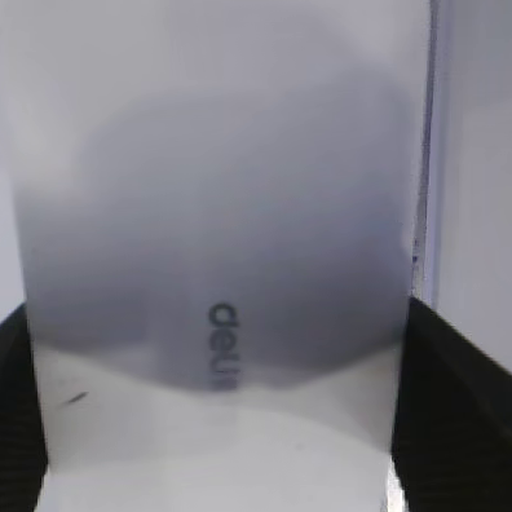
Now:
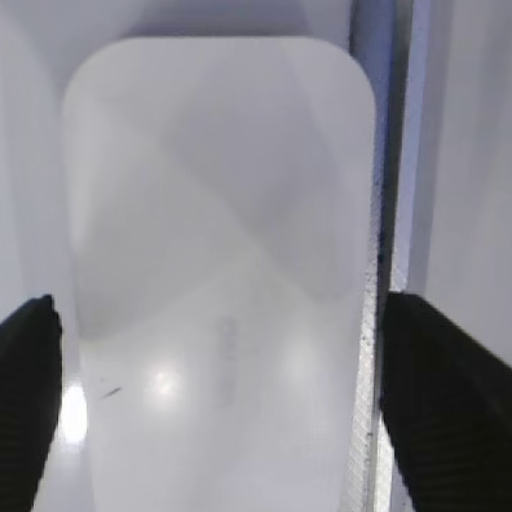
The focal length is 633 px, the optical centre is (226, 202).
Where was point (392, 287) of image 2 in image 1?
[434, 290]
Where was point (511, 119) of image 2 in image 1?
[502, 178]
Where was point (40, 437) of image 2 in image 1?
on the gripper
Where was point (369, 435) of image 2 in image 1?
hidden
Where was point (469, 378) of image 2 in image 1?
on the gripper
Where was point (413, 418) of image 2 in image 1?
on the gripper
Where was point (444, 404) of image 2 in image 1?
on the gripper
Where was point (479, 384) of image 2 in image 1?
on the gripper
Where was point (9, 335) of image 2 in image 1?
on the gripper
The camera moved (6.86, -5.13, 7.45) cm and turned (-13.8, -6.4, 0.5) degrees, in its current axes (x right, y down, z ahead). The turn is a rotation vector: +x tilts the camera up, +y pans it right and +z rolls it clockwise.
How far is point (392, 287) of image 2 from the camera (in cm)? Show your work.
Same point in image 1: (434, 290)
Lens distortion: small
Corrected for the turn = (434, 290) rotated by (13.8, 6.4, -0.5) degrees = (515, 135)
Shift in y = 135 - 287 = -152 px
Pixels from centre = 135 - 202 = -67 px
Depth = (focal length × move down - pixels from centre × move ahead) / shift = (633 × (-5.13) - (-67) × 7.45) / (-152) = (-3247.29 - (-499.15)) / (-152) = -2748.14 / (-152) = 18.1 cm
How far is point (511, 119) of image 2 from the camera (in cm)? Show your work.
Same point in image 1: (502, 178)
Lens distortion: small
Corrected for the turn = (502, 178) rotated by (13.8, 6.4, -0.5) degrees = (604, 11)
Shift in y = 11 - 119 = -108 px
Pixels from centre = 11 - 202 = -191 px
Depth = (focal length × move down - pixels from centre × move ahead) / shift = (633 × (-5.13) - (-191) × 7.45) / (-108) = (-3247.29 - (-1422.95)) / (-108) = -1824.34 / (-108) = 16.9 cm
